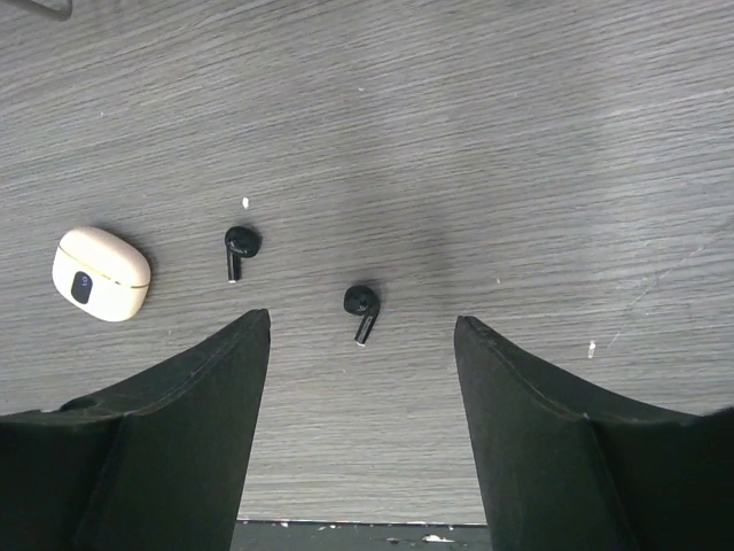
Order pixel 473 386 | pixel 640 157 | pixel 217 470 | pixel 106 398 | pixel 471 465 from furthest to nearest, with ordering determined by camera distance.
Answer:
pixel 471 465, pixel 640 157, pixel 473 386, pixel 217 470, pixel 106 398

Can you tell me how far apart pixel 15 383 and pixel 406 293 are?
0.270 metres

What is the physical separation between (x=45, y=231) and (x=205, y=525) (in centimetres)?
24.4

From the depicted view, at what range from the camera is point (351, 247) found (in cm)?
22.4

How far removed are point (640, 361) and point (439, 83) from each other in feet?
0.512

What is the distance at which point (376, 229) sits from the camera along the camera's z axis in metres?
0.220

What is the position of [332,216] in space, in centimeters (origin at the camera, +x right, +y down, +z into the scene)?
(-1.8, -2.9, 22.3)

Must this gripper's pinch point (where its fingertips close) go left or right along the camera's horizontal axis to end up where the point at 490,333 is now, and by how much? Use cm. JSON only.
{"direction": "right", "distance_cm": 3.7}

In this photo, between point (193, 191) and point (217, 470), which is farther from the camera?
point (193, 191)

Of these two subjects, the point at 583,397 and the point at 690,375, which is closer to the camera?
the point at 583,397

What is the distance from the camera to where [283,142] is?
22.1cm

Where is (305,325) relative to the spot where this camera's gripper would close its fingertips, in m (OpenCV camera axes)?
(-0.031, 0.009, 0.089)

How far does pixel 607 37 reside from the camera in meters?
0.182

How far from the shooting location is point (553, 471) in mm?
73

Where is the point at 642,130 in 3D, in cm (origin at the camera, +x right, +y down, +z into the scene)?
(11.5, -6.0, 18.6)

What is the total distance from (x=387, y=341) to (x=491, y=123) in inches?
4.53

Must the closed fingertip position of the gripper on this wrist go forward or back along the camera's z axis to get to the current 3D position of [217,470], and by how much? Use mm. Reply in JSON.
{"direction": "back", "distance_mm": 48}

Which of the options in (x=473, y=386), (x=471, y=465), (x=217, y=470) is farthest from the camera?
(x=471, y=465)

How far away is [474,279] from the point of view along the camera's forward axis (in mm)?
214

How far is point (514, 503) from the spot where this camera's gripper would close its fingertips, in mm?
72

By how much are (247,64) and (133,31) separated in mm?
66

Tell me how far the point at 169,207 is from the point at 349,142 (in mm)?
106

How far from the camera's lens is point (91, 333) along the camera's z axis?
0.272 metres

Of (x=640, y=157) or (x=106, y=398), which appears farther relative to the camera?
(x=640, y=157)

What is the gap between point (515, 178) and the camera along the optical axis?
20.1cm

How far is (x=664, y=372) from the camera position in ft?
0.667

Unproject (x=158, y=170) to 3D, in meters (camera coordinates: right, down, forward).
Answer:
(-0.113, -0.056, 0.240)
